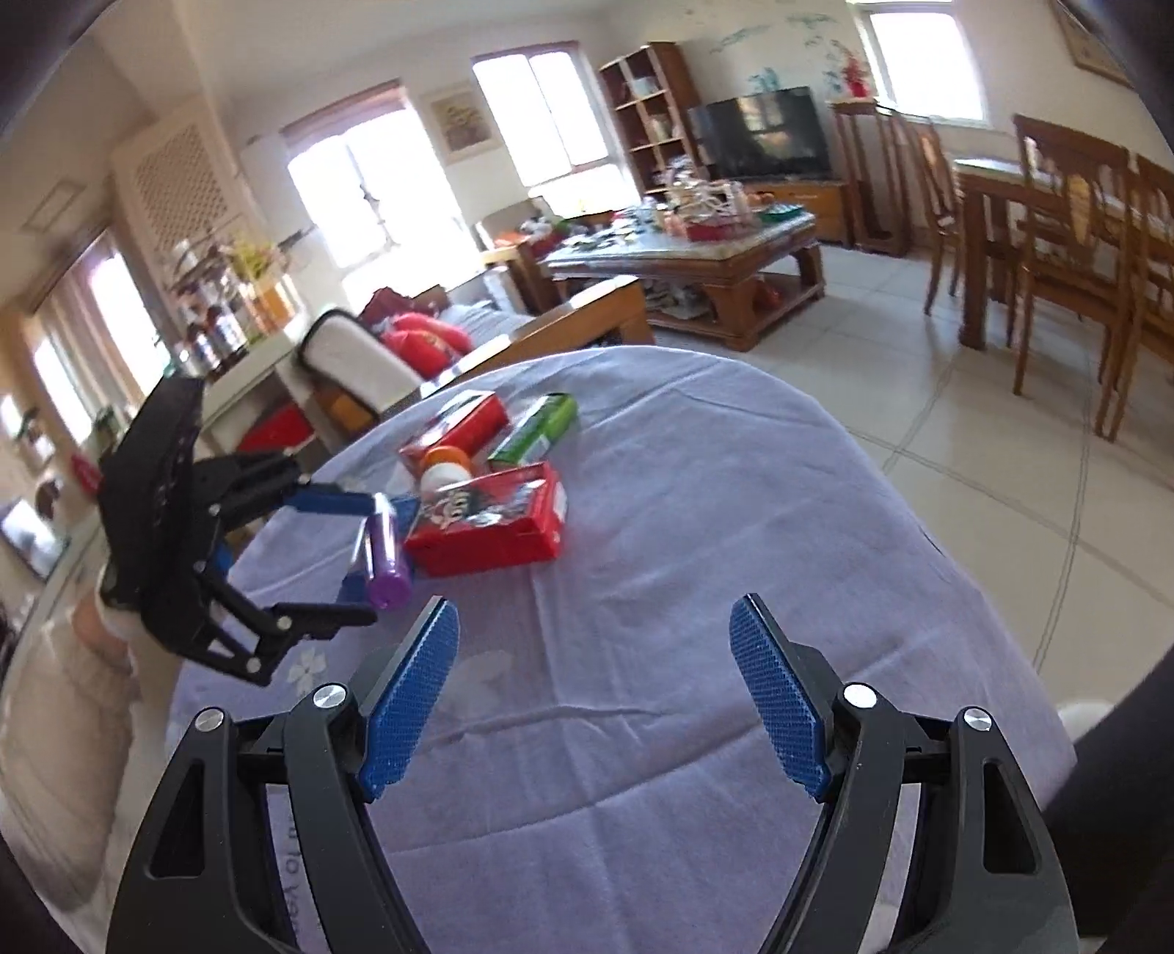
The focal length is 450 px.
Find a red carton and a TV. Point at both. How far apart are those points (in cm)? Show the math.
Red carton: at (503, 518), depth ≈ 21.6 cm
TV: at (768, 133), depth ≈ 233.8 cm
Difference across the image ≈ 297.0 cm
Depth difference = 233.8 - 21.6 = 212.2 cm
Straight-line distance = √(difference across the image² + depth difference²) = √(297.0² + 212.2²) = 365.0 cm
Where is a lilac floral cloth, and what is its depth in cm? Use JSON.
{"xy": [596, 793], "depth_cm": 13.3}
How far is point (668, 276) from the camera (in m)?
1.75
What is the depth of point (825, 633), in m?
0.15
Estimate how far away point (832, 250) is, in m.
2.35
